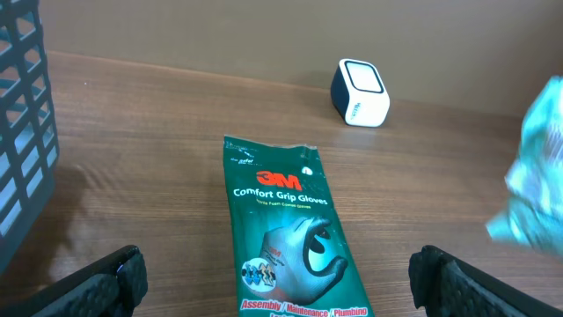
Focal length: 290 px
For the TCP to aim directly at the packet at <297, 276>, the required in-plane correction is 0.014 meters to the right and 0.129 meters down.
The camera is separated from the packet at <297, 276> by 0.250 meters.
